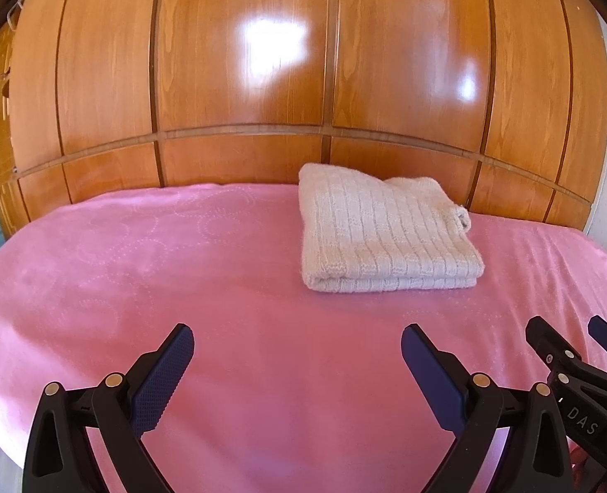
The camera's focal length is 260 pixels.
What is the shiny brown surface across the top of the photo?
Glossy wooden panelling
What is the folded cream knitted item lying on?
A pink cloth cover
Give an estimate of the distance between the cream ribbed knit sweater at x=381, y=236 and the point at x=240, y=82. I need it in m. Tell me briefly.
approx 0.411 metres
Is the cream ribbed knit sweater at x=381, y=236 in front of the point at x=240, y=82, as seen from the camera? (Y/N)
Y
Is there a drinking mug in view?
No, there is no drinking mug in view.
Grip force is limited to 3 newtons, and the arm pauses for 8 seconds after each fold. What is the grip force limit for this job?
The grip force limit is 3 newtons.
